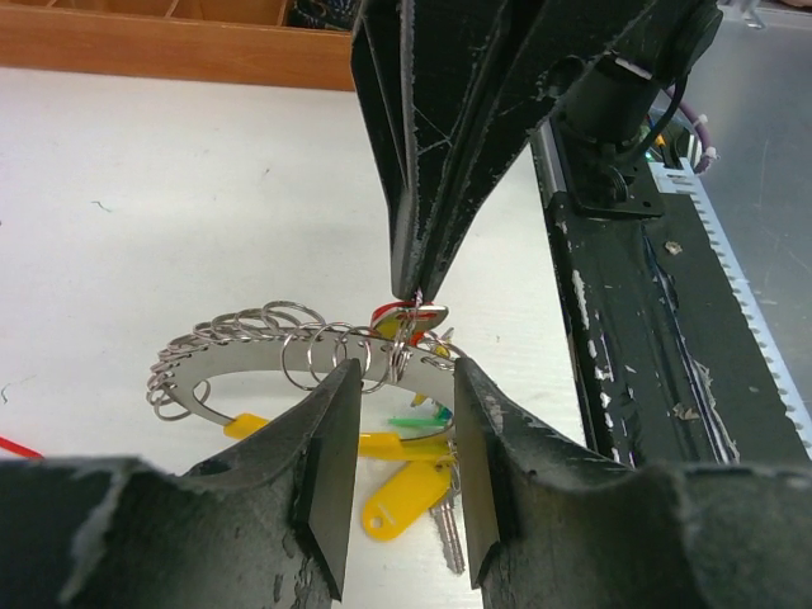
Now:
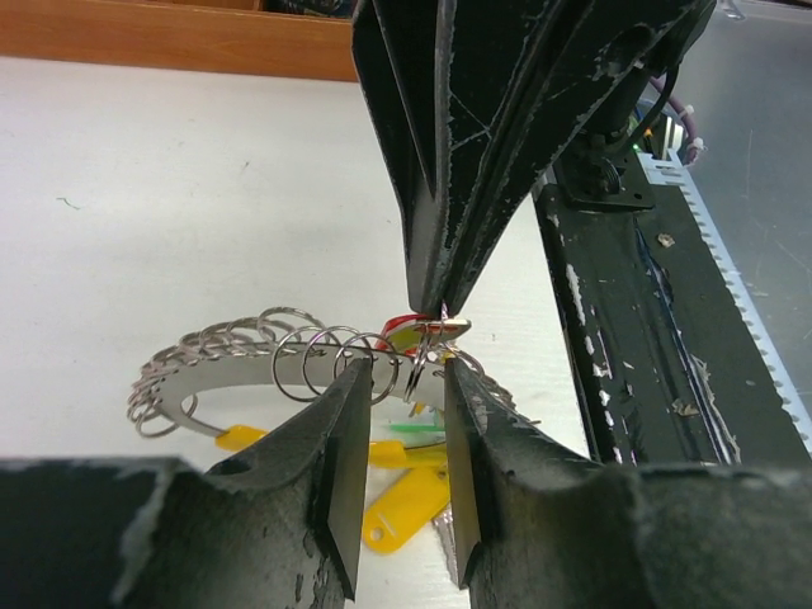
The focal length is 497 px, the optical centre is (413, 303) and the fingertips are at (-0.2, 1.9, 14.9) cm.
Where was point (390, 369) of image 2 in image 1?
[383, 357]
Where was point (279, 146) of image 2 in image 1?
[298, 153]
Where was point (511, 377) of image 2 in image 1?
[513, 377]
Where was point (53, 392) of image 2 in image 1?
[83, 379]
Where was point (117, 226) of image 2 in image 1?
[145, 228]
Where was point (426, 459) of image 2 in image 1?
[424, 453]
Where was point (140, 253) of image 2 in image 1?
[165, 253]
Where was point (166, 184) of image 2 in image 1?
[192, 189]
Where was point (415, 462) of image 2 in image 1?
[412, 455]
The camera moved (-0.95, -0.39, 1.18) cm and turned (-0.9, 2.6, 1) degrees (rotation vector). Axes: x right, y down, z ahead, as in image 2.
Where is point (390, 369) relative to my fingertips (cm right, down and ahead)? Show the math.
Match in image 1: (383, 357)
Lens distortion: small
Corrected for the turn = (383, 357) rotated by (0.9, -2.6, -1) degrees = (361, 350)
Parallax in x = 361 - 390 = -29 px
Pixels from centre = 361 - 413 = -52 px
Depth = (focal length · move right - pixels from centre · move ahead) / parallax = (497 · (-0.95) - (-52) · 1.18) / (-29) = (-472.15 - (-61.36)) / (-29) = -410.79 / (-29) = 14.2 cm
Right of the camera = (x - centre x) · depth / focal length = (390 - 413) · 14.2 / 497 = -0.7 cm
Down from the camera = (y - centre y) · depth / focal length = (369 - 303) · 14.2 / 497 = 1.9 cm
From the fingertips = (right, down, depth) - fingertips = (-0.7, 1.9, 14.2) - (-0.2, 1.9, 14.9) = (-0.5, 0.0, -0.7) cm
Between the fingers? yes
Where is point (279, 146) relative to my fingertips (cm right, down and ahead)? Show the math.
Match in image 1: (298, 153)
Lens distortion: small
Corrected for the turn = (298, 153) rotated by (0.9, -2.6, -1) degrees = (271, 145)
Parallax in x = 271 - 279 = -8 px, too small to triangulate
Depth by eye ≈ 35.5 cm
Right of the camera = (x - centre x) · depth / focal length = (279 - 413) · 35.5 / 497 = -9.6 cm
Down from the camera = (y - centre y) · depth / focal length = (146 - 303) · 35.5 / 497 = -11.2 cm
From the fingertips = (right, down, depth) - fingertips = (-9.6, -11.2, 35.5) - (-0.2, 1.9, 14.9) = (-9.4, -13.1, 20.6) cm
Between the fingers? no
